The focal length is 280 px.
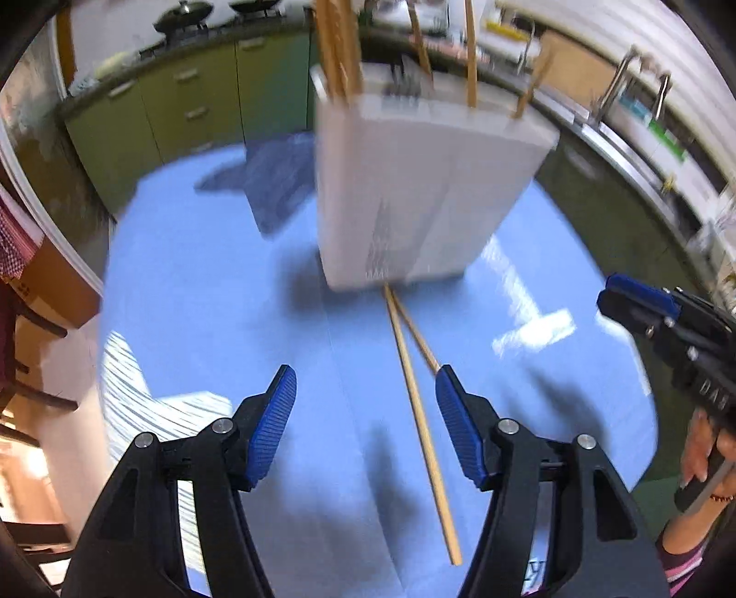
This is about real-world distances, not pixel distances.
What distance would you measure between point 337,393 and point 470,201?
0.518 feet

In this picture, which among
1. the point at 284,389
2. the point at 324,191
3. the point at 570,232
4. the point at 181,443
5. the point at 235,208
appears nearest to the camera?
the point at 181,443

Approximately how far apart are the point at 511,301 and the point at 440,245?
11.0 centimetres

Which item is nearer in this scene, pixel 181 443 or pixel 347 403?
pixel 181 443

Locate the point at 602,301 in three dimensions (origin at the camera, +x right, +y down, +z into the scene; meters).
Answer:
(0.136, 0.000, 0.120)

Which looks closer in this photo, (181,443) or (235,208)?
(181,443)

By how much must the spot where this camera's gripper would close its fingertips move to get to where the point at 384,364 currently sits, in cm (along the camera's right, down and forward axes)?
(1.5, 1.2, 7.9)

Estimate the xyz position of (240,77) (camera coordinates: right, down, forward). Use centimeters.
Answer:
(-60.6, -108.7, 94.9)

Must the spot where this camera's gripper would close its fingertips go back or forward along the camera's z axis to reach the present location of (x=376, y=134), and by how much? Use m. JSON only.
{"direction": "back", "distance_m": 0.023}

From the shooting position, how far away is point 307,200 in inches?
11.15

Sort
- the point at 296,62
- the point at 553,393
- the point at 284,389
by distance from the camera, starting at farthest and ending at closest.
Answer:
the point at 296,62 → the point at 553,393 → the point at 284,389

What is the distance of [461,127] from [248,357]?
0.20 m

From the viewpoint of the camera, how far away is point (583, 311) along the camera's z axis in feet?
0.86

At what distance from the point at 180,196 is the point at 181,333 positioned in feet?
0.61

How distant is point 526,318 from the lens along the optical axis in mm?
247

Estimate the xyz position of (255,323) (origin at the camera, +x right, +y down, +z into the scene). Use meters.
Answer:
(-0.087, 0.017, 0.211)

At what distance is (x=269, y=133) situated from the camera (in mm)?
1370

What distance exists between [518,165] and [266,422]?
0.596 feet

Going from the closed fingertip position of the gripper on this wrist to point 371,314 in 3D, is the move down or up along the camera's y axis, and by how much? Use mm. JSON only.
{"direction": "up", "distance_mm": 24}

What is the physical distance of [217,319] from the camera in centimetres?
20.9

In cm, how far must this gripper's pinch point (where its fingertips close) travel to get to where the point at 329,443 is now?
8.1

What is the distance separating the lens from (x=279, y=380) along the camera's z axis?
0.341ft

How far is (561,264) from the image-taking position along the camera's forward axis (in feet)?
0.97

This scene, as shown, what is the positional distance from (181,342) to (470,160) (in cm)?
24.1

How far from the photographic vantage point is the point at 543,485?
16.8 cm

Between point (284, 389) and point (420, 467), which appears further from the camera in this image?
point (420, 467)

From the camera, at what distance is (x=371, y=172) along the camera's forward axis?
128mm
